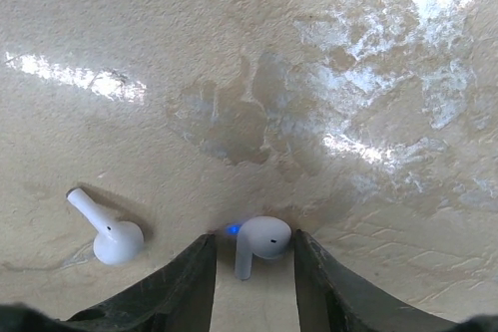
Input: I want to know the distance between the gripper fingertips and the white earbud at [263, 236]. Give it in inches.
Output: about 0.2 inches
